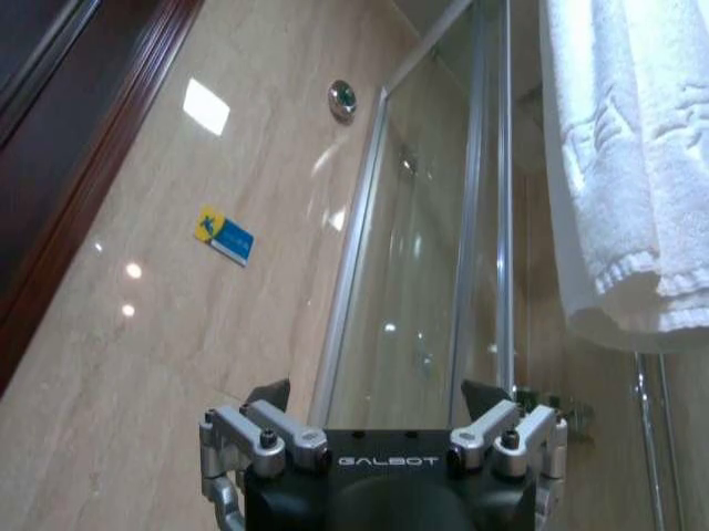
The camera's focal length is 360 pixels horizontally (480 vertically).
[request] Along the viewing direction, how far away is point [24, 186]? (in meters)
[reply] 0.691 meters
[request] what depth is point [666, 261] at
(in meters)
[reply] 0.373 meters
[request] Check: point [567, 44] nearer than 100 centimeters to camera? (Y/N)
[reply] Y
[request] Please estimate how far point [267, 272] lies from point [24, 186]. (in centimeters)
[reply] 47.4 centimeters
